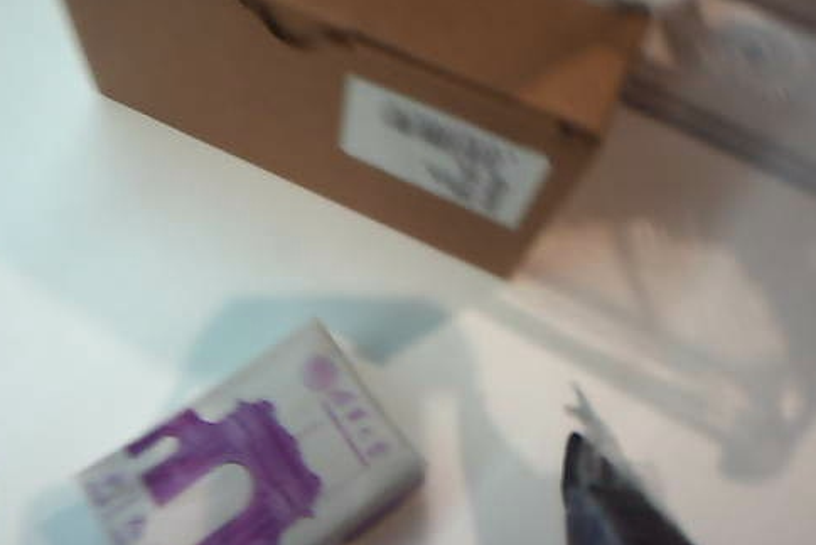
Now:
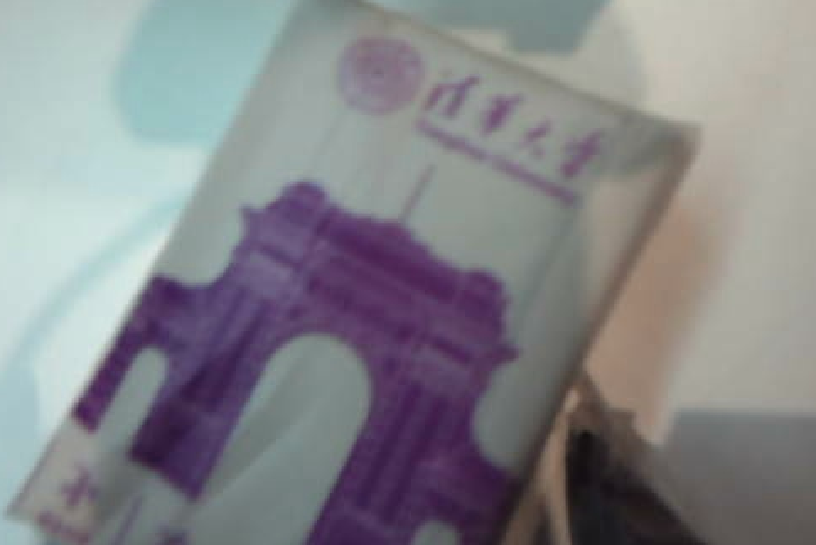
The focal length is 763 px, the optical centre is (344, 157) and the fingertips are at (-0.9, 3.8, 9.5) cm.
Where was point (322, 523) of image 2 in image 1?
out of view
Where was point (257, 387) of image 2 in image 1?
[207, 474]
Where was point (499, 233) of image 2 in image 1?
[332, 463]
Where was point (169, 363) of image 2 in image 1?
[178, 446]
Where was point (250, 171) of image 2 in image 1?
[249, 386]
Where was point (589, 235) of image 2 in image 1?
[365, 482]
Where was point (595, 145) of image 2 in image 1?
[385, 448]
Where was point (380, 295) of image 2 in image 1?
[273, 463]
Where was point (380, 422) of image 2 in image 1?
[246, 515]
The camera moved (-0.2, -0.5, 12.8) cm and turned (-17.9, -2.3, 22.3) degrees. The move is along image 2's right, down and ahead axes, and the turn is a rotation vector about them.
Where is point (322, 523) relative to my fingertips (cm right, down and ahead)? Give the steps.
In image 1: out of view, so can't triangulate
Depth by eye ≈ 8.2 cm
Right of the camera = (x - centre x) * depth / focal length = (322 - 344) * 8.2 / 763 = -0.2 cm
Down from the camera = (y - centre y) * depth / focal length = (523 - 157) * 8.2 / 763 = 3.9 cm
From the fingertips = (right, down, depth) - fingertips = (-0.2, 3.9, 8.2) - (-0.9, 3.8, 9.5) = (0.7, 0.1, -1.3) cm
Is that point where the fingertips would close? yes
